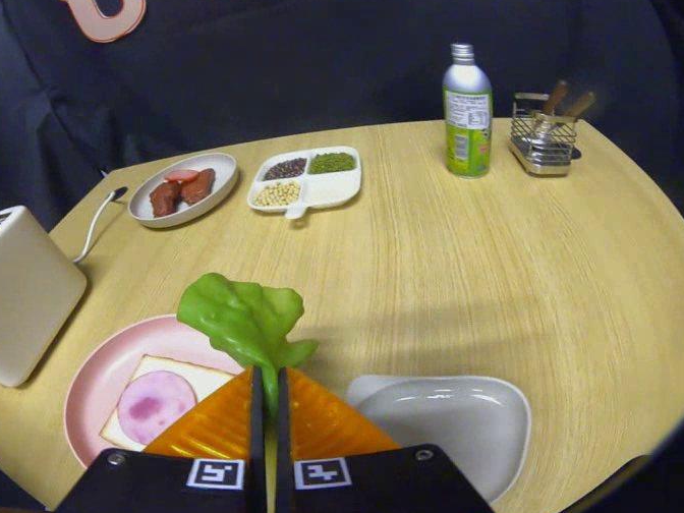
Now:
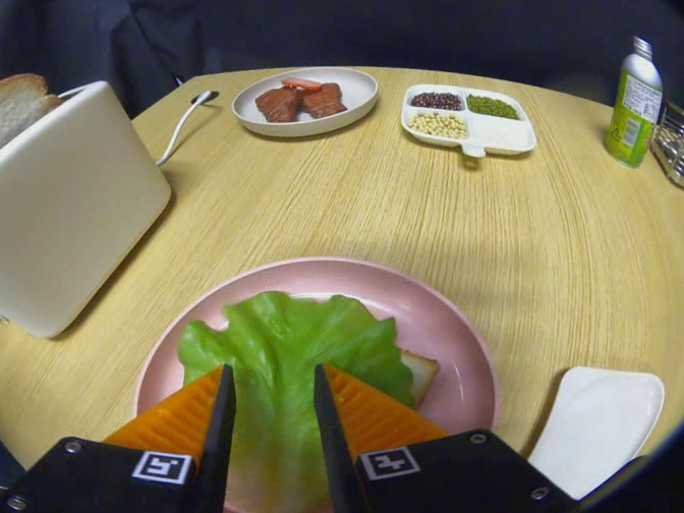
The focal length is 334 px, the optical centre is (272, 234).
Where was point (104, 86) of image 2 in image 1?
[23, 209]
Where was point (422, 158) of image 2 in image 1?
[262, 226]
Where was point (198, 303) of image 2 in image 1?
[97, 352]
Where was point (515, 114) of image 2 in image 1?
[352, 163]
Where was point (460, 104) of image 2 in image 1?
[304, 168]
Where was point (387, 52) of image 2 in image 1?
[263, 125]
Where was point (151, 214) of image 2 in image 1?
[74, 297]
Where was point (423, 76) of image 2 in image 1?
[285, 143]
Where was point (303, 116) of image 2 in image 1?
[182, 205]
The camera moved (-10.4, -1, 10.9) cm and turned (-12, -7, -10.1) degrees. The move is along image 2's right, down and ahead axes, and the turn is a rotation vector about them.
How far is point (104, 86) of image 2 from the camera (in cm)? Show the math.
Match in image 1: (23, 209)
Lens distortion: too large to triangulate
Depth by eye: about 23.4 cm
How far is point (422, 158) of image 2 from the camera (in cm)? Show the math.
Match in image 1: (262, 226)
Lens distortion: too large to triangulate
Depth by eye: about 30.3 cm
